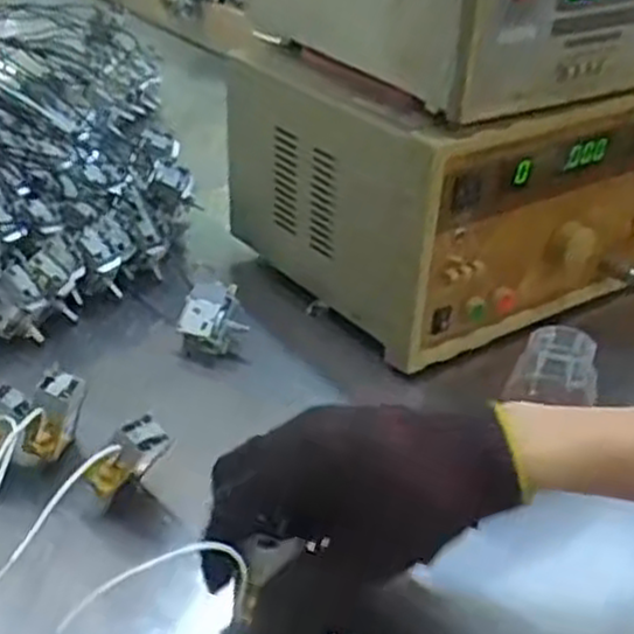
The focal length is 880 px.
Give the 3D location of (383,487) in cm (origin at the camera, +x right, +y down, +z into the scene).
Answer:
(3.5, 8.9, 45.5)

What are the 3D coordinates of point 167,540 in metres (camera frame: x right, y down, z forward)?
(-0.090, 0.133, 0.511)

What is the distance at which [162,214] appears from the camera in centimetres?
76.4

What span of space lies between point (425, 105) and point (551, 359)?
19.0 centimetres

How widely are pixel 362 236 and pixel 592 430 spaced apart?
10.89 inches

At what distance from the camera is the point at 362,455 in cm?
44.7

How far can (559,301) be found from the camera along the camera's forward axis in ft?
2.415

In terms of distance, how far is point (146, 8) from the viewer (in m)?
1.543

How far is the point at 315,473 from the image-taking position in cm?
45.1

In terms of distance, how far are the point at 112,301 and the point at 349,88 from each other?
0.259 meters

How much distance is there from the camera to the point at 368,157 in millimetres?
613

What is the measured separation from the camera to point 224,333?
2.180 ft

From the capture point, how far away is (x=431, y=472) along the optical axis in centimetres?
45.0

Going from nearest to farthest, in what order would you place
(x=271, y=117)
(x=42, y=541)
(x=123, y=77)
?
(x=42, y=541) → (x=271, y=117) → (x=123, y=77)

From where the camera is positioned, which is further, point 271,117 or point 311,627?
point 271,117

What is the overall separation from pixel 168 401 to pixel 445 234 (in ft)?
0.795

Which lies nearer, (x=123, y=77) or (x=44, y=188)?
(x=44, y=188)

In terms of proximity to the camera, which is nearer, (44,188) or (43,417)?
(43,417)

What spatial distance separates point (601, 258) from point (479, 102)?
250 mm

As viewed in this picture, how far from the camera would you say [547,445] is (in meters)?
0.418

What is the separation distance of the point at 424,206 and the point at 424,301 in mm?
74

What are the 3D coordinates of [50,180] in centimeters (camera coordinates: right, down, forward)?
(-23.3, -11.8, 78.2)

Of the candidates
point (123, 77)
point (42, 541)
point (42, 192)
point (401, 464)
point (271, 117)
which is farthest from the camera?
point (123, 77)
